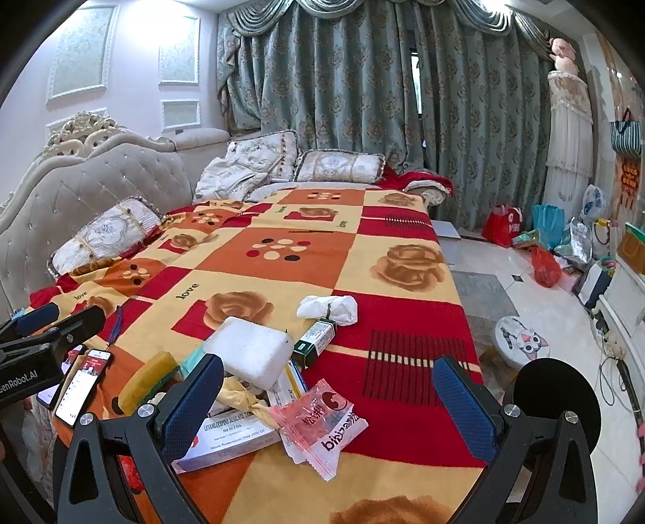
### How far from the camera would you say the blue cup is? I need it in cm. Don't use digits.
Not in the image

### From this vantage point, how far off is the surface at (313, 488)? I need it in cm. Don't use digits.
Seventeen centimetres

### Work out how far the green box is from the camera's viewpoint. I need it in cm. Don't use digits.
Thirty centimetres

### How much more depth does the cat stool at (520, 341) have than the surface at (319, 440)? I need it in cm. Don't use digits.
Fifty-one centimetres

### Please verify whether the lens is less than 10 centimetres from the crumpled white tissue. (Y/N)
N

### What's the camera depth reading for the pink snack wrapper? I need it in cm. Don't use digits.
Nineteen centimetres

